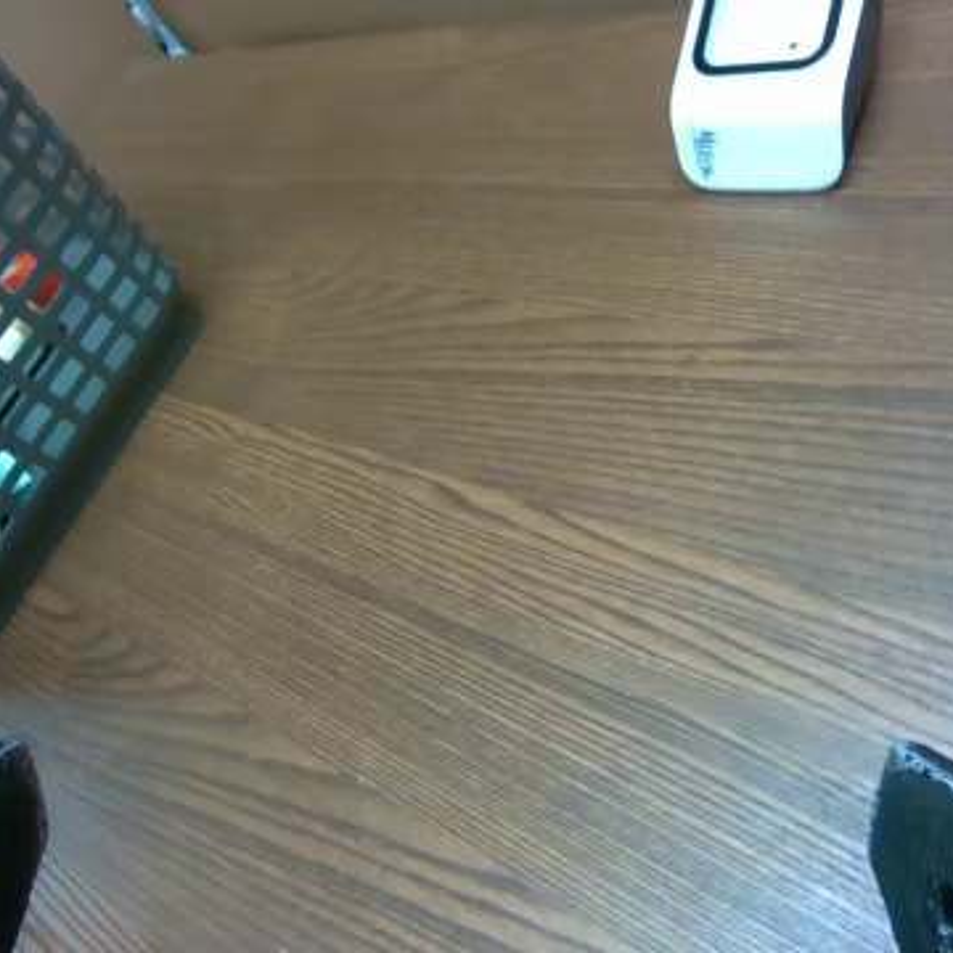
State the distance between the gripper fingertips and the white scanner. approximately 44.3 cm
